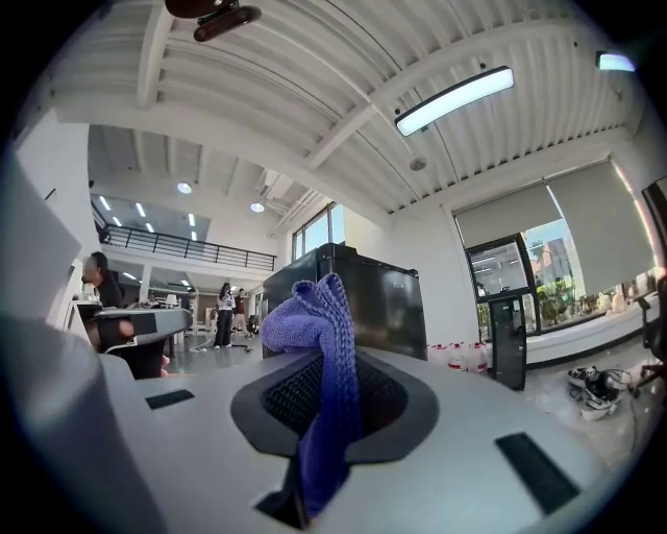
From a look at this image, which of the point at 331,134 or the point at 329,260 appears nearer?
the point at 329,260

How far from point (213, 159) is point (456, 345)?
820.9cm

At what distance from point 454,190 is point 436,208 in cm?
45.0

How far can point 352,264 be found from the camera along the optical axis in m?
0.293

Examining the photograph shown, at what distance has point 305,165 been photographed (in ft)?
5.449

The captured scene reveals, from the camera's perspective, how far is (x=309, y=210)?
575.0 centimetres

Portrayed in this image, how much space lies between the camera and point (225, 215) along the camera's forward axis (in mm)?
5750

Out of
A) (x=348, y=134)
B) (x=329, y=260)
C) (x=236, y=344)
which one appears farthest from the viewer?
(x=236, y=344)

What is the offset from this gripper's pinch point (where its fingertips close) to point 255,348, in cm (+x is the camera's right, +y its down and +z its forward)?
(-218.1, 203.8, 352.1)

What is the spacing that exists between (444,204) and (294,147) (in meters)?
2.505

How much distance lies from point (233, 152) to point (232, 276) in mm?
5820

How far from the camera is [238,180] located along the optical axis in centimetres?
513.4

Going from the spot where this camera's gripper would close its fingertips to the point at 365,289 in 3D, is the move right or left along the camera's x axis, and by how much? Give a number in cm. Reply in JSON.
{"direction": "right", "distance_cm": 5.9}

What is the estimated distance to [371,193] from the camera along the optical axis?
2.434 m

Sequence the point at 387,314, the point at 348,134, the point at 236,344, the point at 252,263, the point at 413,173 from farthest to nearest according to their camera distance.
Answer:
the point at 252,263 → the point at 236,344 → the point at 413,173 → the point at 348,134 → the point at 387,314

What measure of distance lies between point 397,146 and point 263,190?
4566mm

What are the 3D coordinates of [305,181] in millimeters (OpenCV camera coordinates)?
(-411, -1096, 1800)

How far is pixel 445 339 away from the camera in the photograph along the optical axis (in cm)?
209.7

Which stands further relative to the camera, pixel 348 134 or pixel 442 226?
pixel 442 226

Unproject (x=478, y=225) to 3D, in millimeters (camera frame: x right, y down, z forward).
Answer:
(2317, -727, 2052)

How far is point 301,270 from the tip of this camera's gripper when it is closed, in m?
0.223

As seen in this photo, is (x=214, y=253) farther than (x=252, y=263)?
No

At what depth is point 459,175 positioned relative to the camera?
6.326 ft

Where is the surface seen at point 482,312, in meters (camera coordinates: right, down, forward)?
(2.209, 0.659, 1.892)

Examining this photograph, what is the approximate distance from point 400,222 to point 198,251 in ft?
23.217

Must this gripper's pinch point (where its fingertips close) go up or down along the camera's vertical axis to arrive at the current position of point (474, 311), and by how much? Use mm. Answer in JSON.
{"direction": "down", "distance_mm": 564}

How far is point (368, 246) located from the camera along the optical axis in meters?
3.429
